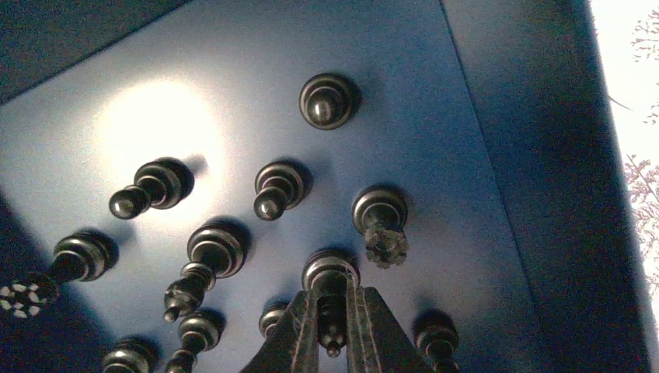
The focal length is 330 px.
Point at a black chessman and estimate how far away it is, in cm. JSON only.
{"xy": [163, 180], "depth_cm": 10.2}
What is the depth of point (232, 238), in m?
0.11
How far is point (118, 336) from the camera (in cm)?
12.9
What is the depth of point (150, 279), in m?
0.12
